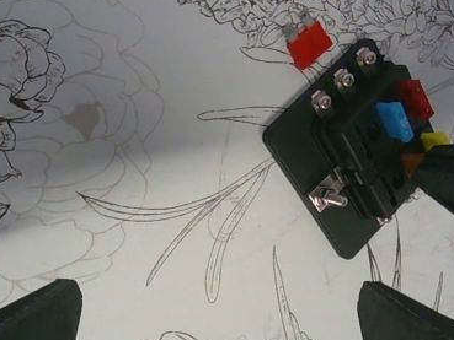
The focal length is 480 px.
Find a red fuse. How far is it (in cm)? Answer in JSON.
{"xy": [309, 43], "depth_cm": 20.6}
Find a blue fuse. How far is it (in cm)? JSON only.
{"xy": [396, 123], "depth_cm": 20.5}
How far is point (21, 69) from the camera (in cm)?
16.0
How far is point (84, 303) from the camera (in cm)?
19.3
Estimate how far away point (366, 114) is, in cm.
20.7
